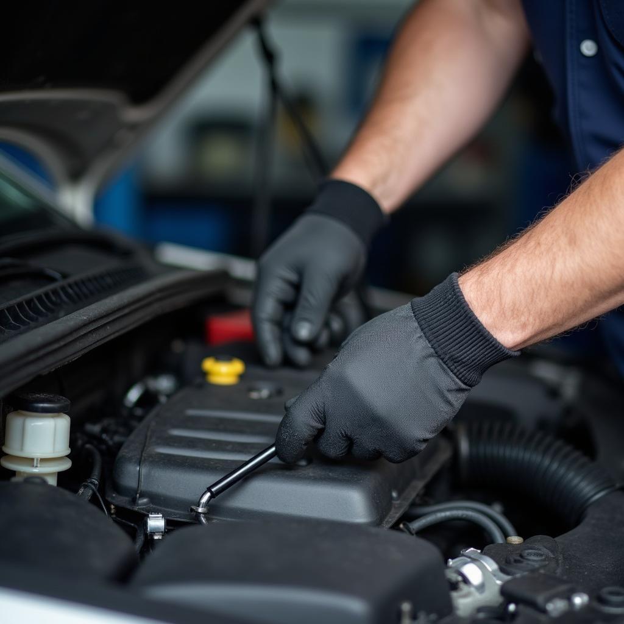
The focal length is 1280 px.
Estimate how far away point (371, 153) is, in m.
1.45
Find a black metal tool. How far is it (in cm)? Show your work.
Position in the image: (231, 480)
Endpoints: (194, 511), (275, 445)
Apparent size = √((275 - 194)² + (511 - 445)²) = 104 px
Actual size ≈ 8.4 cm
Distance = focal length · actual size / apparent size = 1280 · 8.4 / 104 = 103.4 cm
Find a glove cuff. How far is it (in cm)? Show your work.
Position in the image: (457, 332)
Endpoints: (429, 293), (485, 370)
Apparent size = √((485 - 429)² + (370 - 293)²) = 95 px
Actual size ≈ 7.9 cm
Distance = focal length · actual size / apparent size = 1280 · 7.9 / 95 = 106.4 cm
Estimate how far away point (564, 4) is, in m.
1.29
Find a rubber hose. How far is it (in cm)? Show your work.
Position in the image: (531, 467)
Endpoints: (457, 439), (612, 491)
Apparent size = √((612 - 457)² + (491 - 439)²) = 163 px
Actual size ≈ 15.6 cm
Distance = focal length · actual size / apparent size = 1280 · 15.6 / 163 = 122.5 cm
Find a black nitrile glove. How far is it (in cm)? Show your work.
Position in the image: (394, 382)
Endpoints: (280, 459), (478, 322)
Apparent size = √((478 - 280)² + (459 - 322)²) = 241 px
Actual size ≈ 20.0 cm
Distance = focal length · actual size / apparent size = 1280 · 20.0 / 241 = 106.2 cm
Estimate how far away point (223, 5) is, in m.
1.45
